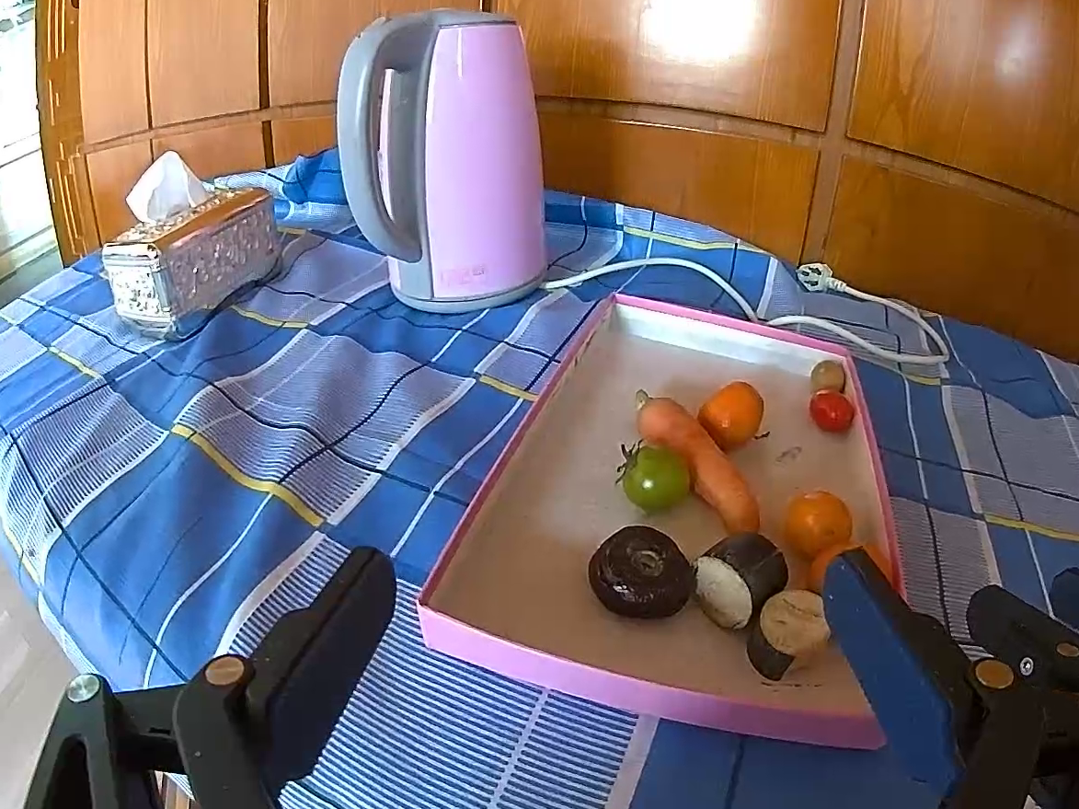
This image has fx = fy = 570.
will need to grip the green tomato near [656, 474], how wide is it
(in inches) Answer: 1.4
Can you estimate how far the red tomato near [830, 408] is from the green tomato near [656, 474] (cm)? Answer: 14.8
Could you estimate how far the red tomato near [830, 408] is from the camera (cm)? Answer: 34.5
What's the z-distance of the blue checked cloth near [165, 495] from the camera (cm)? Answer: 24.4
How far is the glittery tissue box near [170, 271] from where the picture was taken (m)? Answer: 0.378
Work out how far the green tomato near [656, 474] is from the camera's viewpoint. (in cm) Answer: 26.4
